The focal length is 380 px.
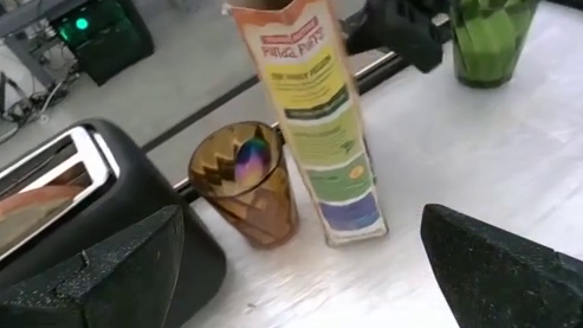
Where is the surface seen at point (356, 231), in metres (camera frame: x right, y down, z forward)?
(0.060, 0.063, 0.363)

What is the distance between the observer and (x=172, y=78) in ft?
7.411

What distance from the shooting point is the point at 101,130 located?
29.5 centimetres

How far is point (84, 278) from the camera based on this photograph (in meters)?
0.063

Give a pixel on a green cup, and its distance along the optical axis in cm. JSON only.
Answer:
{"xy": [490, 21], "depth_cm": 40.3}

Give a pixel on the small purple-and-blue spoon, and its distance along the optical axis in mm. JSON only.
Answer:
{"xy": [252, 155], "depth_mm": 337}

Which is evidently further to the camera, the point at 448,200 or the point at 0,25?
the point at 0,25

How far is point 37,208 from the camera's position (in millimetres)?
245

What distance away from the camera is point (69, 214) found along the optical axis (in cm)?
24.7

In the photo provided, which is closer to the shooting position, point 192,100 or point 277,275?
point 277,275

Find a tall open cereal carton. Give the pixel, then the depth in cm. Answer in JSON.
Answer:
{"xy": [309, 105], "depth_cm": 25.3}

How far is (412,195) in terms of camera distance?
40.4cm

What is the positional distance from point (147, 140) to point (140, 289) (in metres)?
2.004

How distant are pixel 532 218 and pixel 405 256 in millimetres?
119

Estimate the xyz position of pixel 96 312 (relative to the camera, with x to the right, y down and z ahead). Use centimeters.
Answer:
(-3.2, 2.4, 6.1)

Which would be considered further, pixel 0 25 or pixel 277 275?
pixel 0 25

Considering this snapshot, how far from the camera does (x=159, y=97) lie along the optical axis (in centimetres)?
216.4

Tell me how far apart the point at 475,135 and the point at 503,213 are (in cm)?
10.1

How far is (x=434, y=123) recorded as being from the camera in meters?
0.458

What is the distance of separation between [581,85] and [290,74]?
387 millimetres

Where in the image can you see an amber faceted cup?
(245, 181)

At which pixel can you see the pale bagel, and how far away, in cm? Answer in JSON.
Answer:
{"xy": [11, 218], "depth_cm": 24.0}
